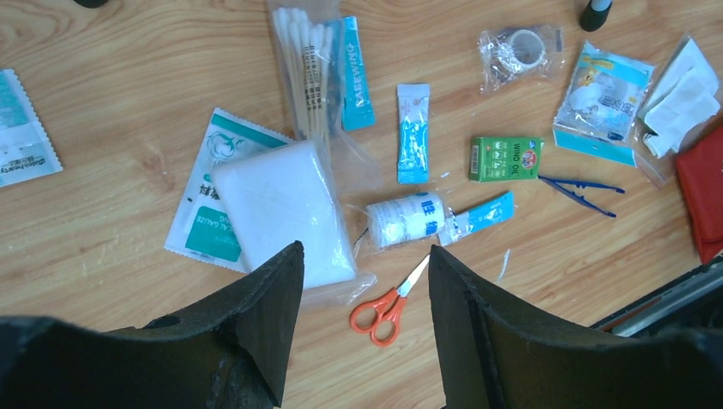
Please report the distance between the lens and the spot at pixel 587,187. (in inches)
13.8 inches

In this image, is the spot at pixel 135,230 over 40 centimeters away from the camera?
No

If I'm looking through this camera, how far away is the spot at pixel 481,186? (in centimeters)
31.4 centimeters

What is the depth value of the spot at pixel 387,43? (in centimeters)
26.8 centimeters

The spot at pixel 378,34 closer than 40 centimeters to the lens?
Yes

